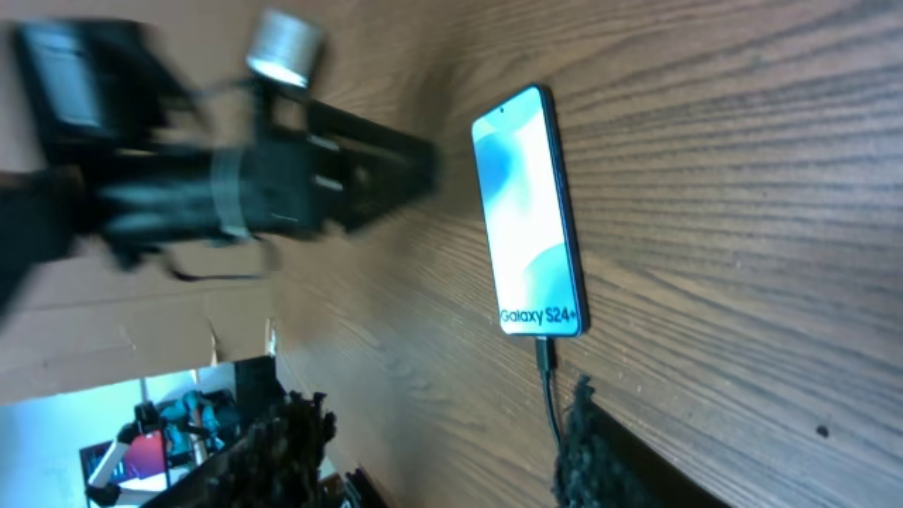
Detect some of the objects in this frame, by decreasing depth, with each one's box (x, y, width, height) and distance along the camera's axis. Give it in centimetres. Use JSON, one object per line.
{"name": "black charging cable", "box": [536, 336, 26, 117], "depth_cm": 29.9}
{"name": "smartphone", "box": [471, 85, 117, 252], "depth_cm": 29.6}

